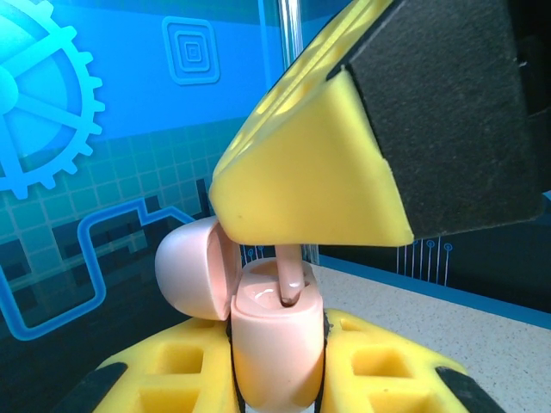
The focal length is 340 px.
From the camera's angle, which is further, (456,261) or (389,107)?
(456,261)

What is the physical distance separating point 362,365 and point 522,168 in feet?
0.160

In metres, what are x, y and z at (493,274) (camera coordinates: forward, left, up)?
(0.679, -0.447, -0.141)

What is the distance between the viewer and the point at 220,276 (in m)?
0.072

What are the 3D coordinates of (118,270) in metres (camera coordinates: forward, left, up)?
(0.572, 0.269, -0.111)

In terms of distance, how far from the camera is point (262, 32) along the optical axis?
29.60 inches

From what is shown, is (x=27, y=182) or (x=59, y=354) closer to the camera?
(x=27, y=182)

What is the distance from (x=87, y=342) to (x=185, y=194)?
30.1 cm

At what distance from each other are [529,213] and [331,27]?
0.069 metres

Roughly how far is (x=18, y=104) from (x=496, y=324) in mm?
844

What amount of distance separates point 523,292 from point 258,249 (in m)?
0.564

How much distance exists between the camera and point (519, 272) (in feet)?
2.117

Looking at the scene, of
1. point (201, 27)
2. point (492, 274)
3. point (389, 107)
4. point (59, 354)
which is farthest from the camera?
point (492, 274)

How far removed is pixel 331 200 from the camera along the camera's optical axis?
0.205 feet

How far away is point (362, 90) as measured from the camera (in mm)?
53

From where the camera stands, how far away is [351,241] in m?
0.066

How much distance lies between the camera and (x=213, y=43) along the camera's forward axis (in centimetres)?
66.1

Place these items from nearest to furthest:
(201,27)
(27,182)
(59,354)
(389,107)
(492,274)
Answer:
1. (389,107)
2. (27,182)
3. (59,354)
4. (201,27)
5. (492,274)

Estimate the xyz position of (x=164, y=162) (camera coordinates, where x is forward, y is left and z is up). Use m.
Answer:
(0.614, 0.203, 0.080)

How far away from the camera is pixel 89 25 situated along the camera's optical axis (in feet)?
1.626

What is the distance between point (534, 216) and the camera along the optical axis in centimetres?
6.7

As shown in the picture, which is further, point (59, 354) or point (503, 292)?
point (503, 292)

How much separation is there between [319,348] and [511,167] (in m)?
0.050
